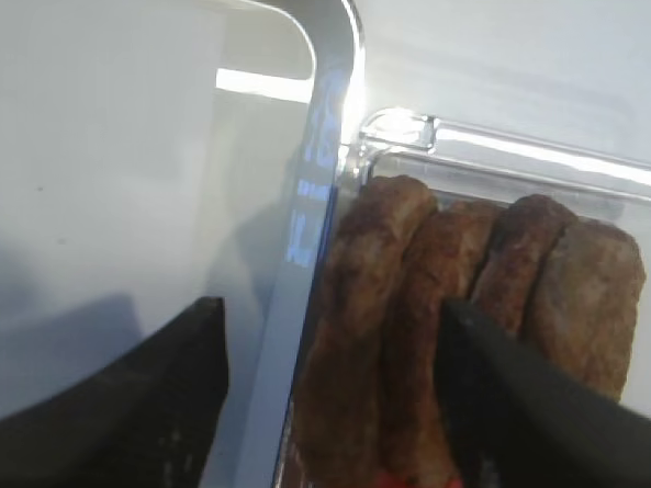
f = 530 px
How far is the point at 529,342 away from the point at 199,202? (in mm) Format: JSON
Answer: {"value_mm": 112}
From this vantage point, how far off is the brown patties near 421,311? (in mm) Format: JSON
Answer: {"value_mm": 137}
How far are the point at 124,404 and the point at 139,469 from each other? (in mm) Format: JSON
Answer: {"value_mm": 9}
